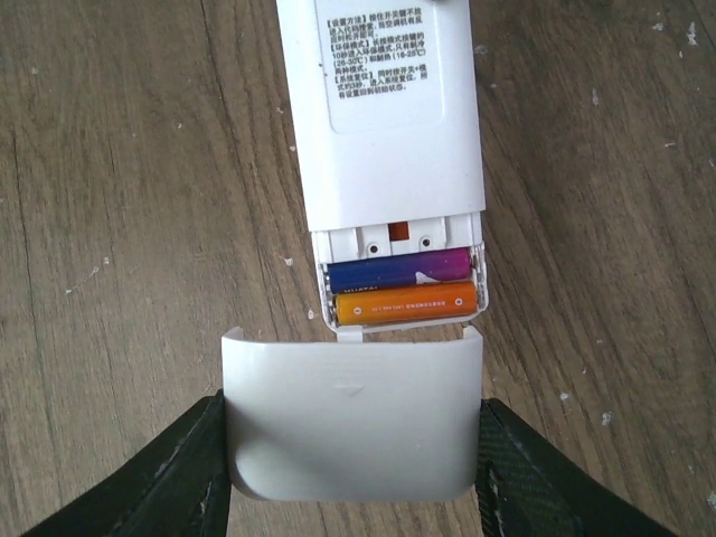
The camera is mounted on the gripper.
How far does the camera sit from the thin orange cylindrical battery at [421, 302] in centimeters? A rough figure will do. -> 13 centimeters
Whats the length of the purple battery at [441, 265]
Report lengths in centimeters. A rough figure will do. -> 4 centimeters
